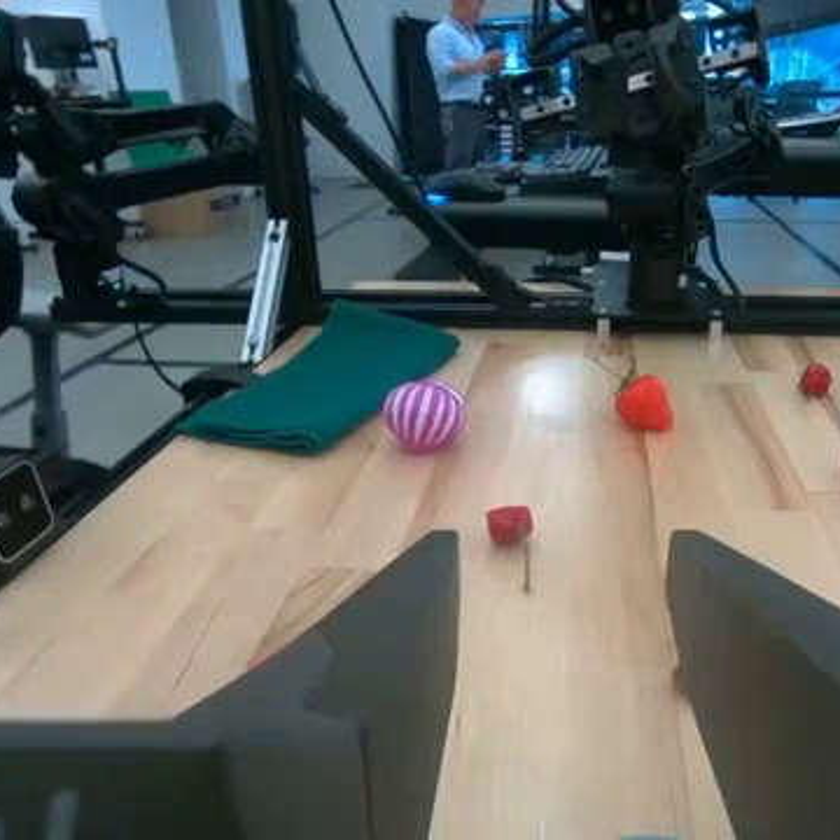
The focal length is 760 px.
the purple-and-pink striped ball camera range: 503 mm
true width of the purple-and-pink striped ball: 53 mm
